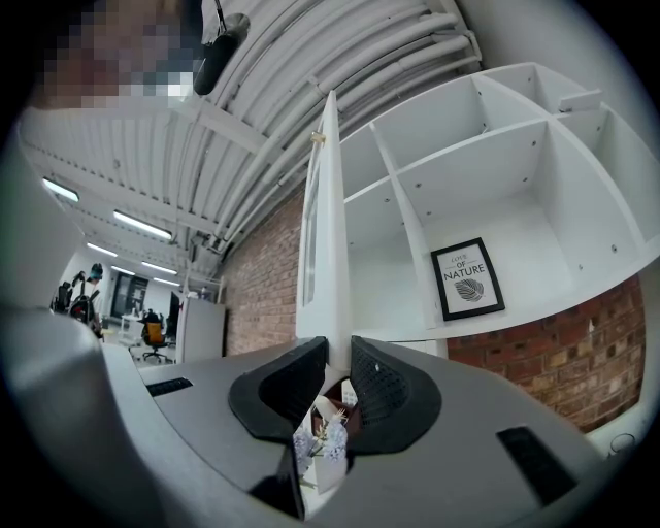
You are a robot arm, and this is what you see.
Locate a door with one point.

(x=328, y=237)

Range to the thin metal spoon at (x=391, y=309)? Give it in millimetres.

I can't see the thin metal spoon here.

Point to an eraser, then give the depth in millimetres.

This photo doesn't show any eraser.

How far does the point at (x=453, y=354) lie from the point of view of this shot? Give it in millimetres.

It's roughly 346mm from the lens.

